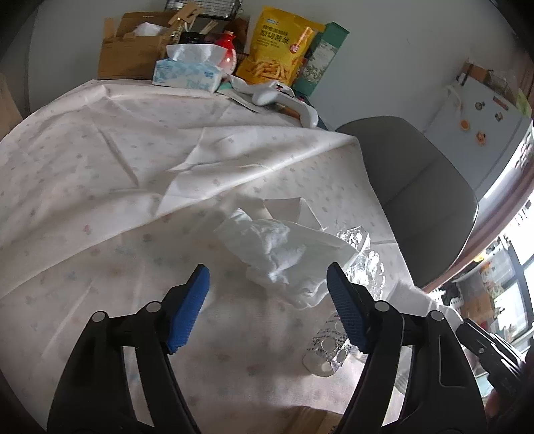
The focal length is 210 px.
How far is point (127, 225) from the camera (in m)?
0.131
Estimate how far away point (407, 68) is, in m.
0.619
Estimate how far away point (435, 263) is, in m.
0.311
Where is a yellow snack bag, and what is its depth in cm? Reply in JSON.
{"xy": [279, 60], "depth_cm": 50.8}
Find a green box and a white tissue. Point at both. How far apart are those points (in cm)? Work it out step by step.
Green box: pixel (327, 42), depth ≈ 55.4 cm
White tissue: pixel (288, 256), depth ≈ 12.9 cm
Difference across the image ≈ 71.5 cm
Depth difference = 55.4 - 12.9 = 42.5 cm
Distance = √(difference across the image² + depth difference²) = √(71.5² + 42.5²) = 83.2 cm
